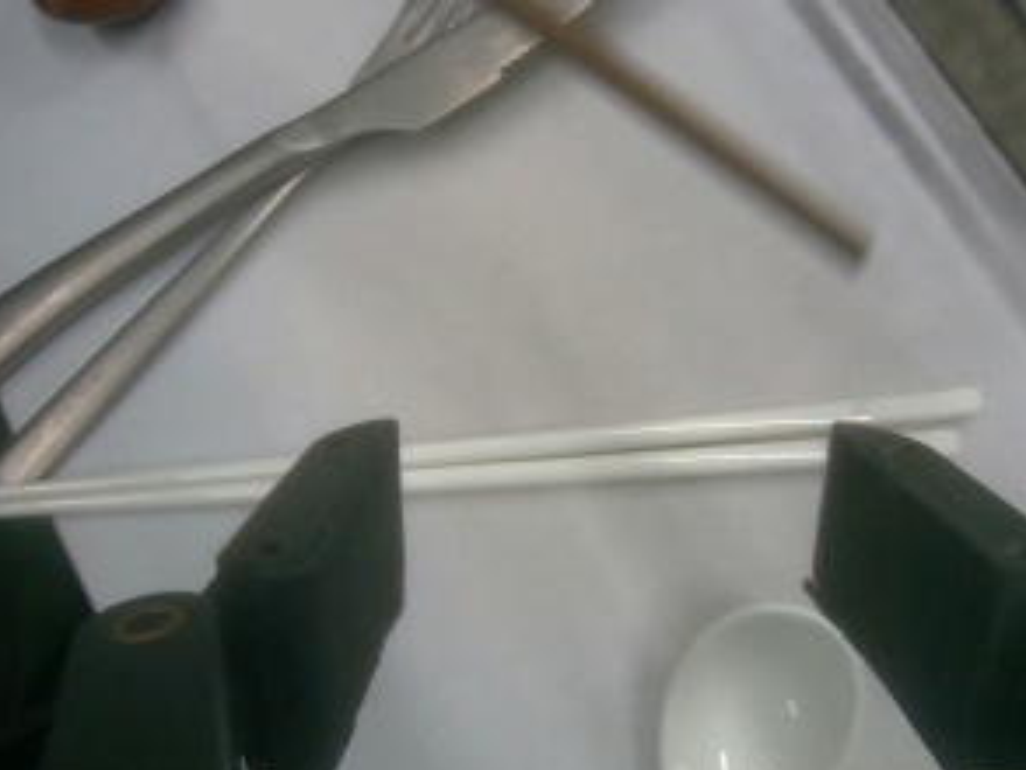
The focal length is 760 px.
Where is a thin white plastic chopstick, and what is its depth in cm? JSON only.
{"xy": [740, 460], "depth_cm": 19.4}
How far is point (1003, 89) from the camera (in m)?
0.208
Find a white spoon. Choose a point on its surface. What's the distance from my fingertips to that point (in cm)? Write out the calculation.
Where the fingertips would meet: pixel (601, 464), depth ≈ 11.2 cm
White spoon: pixel (761, 712), depth ≈ 18.3 cm
Ahead = object depth - fingertip depth = 18.3 - 11.2 = 7.1 cm
Right of the fingertips ≈ 4.4 cm
Down from the fingertips ≈ 6.4 cm
Straight-line distance = √(ahead² + right² + down²) = √(7.1² + 4.4² + 6.4²) = 10.5 cm
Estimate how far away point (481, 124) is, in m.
0.210
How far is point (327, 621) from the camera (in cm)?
7.0
